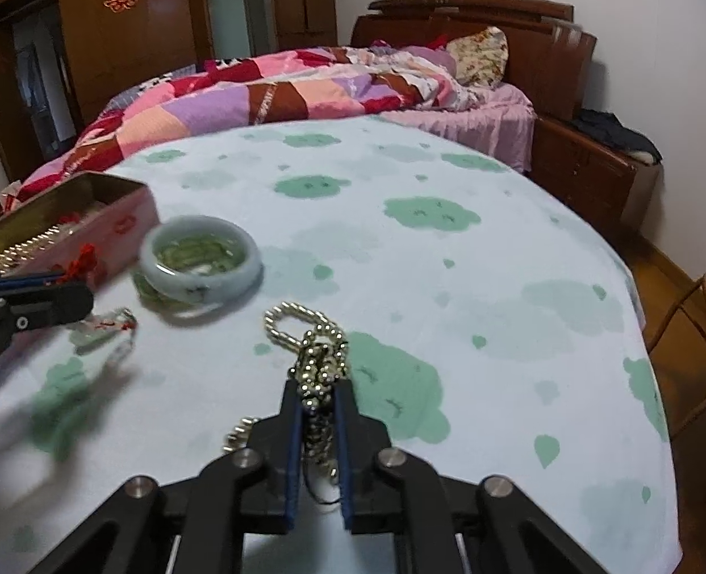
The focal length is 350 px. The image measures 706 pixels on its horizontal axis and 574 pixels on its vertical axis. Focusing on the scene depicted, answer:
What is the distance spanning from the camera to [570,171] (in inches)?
47.42

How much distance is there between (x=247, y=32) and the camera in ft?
10.092

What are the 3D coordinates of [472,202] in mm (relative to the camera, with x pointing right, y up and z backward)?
(96, 67, -260)

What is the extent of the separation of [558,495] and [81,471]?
0.632 ft

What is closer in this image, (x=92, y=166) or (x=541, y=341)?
(x=541, y=341)

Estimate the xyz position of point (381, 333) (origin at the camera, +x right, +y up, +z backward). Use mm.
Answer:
(14, -22, -165)

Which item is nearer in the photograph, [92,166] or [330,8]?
[92,166]

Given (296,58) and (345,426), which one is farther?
(296,58)

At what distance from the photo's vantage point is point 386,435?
0.285ft

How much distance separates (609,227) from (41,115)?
207.59 inches

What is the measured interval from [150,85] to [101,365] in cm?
206.9

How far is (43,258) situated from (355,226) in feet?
0.693

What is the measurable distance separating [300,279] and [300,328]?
3.9 centimetres

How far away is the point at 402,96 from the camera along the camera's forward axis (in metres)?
1.120

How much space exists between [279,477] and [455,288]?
14.5 cm

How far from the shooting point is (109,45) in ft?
6.332

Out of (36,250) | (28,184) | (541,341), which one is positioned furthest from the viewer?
(28,184)

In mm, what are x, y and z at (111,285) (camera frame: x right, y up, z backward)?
(-165, 3, -197)

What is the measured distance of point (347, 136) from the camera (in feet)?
1.256

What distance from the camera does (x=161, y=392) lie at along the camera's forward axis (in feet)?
0.452

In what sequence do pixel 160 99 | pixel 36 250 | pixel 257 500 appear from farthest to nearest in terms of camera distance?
pixel 160 99 → pixel 36 250 → pixel 257 500

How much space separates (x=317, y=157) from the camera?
339 mm

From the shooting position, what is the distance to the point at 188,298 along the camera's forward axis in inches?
6.48
